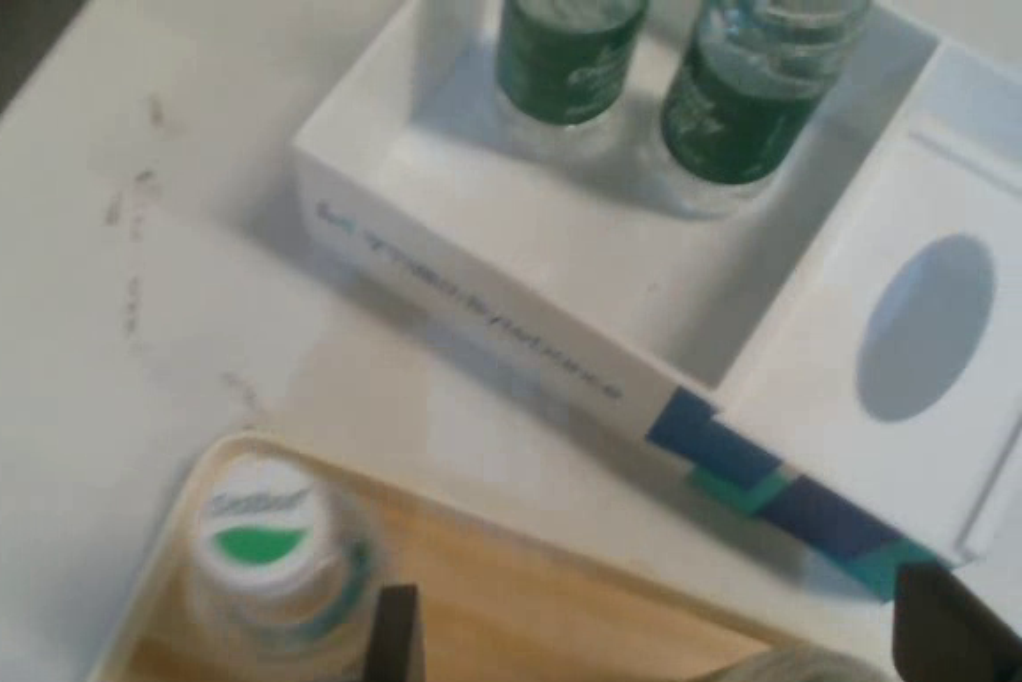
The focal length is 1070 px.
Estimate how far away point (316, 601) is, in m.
0.280
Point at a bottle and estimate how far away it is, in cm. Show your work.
Position in the image: (764, 61)
Endpoints: (683, 63), (807, 120)
Span in pixels = √((807 − 683)² + (120 − 63)²) = 136 px
Physical span ≈ 5.5 cm
Depth = focal length × physical span ÷ span in pixels = 1070 × 5.5 ÷ 136 = 43.3 cm
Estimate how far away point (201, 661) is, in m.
0.431
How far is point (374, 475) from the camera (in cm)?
45.6
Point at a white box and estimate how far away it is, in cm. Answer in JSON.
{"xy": [815, 344], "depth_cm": 41.4}
